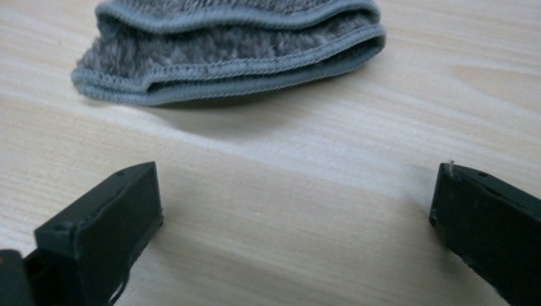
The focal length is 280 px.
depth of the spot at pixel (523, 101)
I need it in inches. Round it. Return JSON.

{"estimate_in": 5}

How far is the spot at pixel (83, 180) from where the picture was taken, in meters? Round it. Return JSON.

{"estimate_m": 0.11}

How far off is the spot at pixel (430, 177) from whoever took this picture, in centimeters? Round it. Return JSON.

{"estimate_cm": 10}

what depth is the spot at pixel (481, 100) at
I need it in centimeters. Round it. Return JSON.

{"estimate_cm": 12}

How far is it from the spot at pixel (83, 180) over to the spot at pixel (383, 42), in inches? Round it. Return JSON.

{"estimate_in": 5}

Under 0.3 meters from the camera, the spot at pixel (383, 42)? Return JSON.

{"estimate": true}

